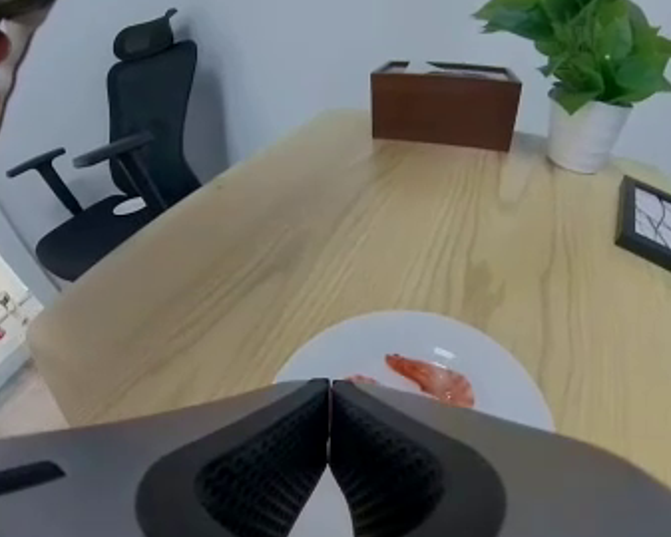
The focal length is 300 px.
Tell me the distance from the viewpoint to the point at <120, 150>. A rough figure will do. I'd say 65 cm.
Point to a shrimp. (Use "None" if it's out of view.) <433, 376>
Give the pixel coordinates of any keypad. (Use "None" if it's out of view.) None
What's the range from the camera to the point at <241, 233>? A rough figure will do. Looks like 29 cm.
